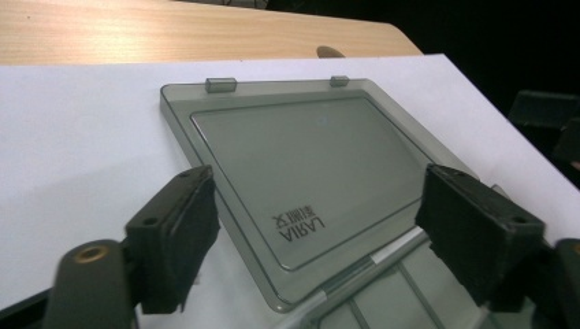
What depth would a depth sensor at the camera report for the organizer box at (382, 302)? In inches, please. 6.5 in.
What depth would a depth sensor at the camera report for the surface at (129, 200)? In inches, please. 5.3 in.
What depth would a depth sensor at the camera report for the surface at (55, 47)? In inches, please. 7.4 in.
